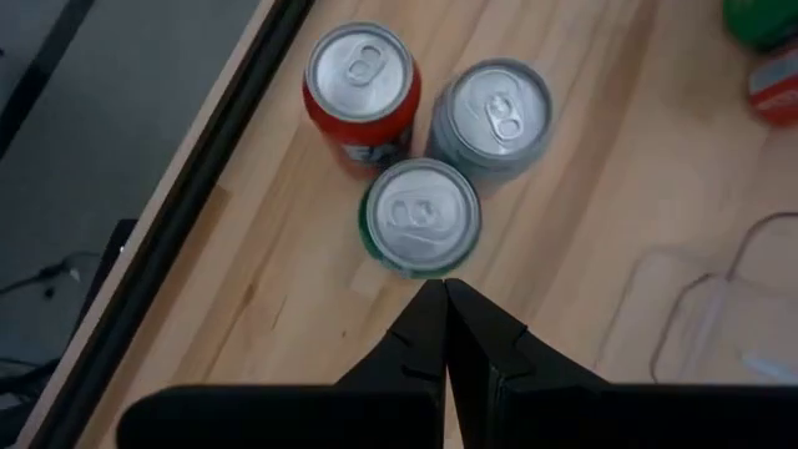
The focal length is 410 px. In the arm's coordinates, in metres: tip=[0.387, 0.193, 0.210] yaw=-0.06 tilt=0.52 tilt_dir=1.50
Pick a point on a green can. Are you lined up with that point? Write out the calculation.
Green can: pixel (419, 216)
Spot straight below the gripper: (415, 298)
Offset right in the picture ≈ -0.001 m
Offset up in the picture ≈ 0.038 m
Picture right, in the arm's axes = (cos(yaw), sin(yaw)) = (cos(-0.06), sin(-0.06)) = (0.998, -0.060)
Picture up, in the arm's axes = (-sin(yaw), cos(yaw)) = (0.060, 0.998)
Move = offset right × picture right + offset up × picture up = -0.001 × (0.998, -0.060) + 0.038 × (0.060, 0.998) = (0.001, 0.038) m
Target = tip + move = (0.387, 0.193) + (0.001, 0.038) = (0.388, 0.231) m
Length of the move = √(0.001² + 0.038²) = 0.038 m
Lined up (within 0.02 m)? 0.038 ≥ 0.02, so no
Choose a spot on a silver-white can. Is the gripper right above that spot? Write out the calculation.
Silver-white can: pixel (491, 114)
Spot straight below the gripper: (415, 298)
Offset right in the picture ≈ 0.036 m
Offset up in the picture ≈ 0.090 m
Picture right, in the arm's axes = (cos(yaw), sin(yaw)) = (cos(-0.06), sin(-0.06)) = (0.998, -0.060)
Picture up, in the arm's axes = (-sin(yaw), cos(yaw)) = (0.060, 0.998)
Move = offset right × picture right + offset up × picture up = 0.036 × (0.998, -0.060) + 0.090 × (0.060, 0.998) = (0.041, 0.088) m
Target = tip + move = (0.387, 0.193) + (0.041, 0.088) = (0.428, 0.281) m
Length of the move = √(0.041² + 0.088²) = 0.097 m
Lined up (within 0.02 m)? 0.097 ≥ 0.02, so no
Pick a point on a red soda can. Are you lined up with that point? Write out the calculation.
Red soda can: pixel (774, 76)
Spot straight below the gripper: (415, 298)
Offset right in the picture ≈ 0.275 m
Offset up in the picture ≈ 0.165 m
Picture right, in the arm's axes = (cos(yaw), sin(yaw)) = (cos(-0.06), sin(-0.06)) = (0.998, -0.060)
Picture up, in the arm's axes = (-sin(yaw), cos(yaw)) = (0.060, 0.998)
Move = offset right × picture right + offset up × picture up = 0.275 × (0.998, -0.060) + 0.165 × (0.060, 0.998) = (0.284, 0.148) m
Target = tip + move = (0.387, 0.193) + (0.284, 0.148) = (0.671, 0.341) m
Length of the move = √(0.284² + 0.148²) = 0.320 m
Lined up (within 0.02 m)? 0.320 ≥ 0.02, so no
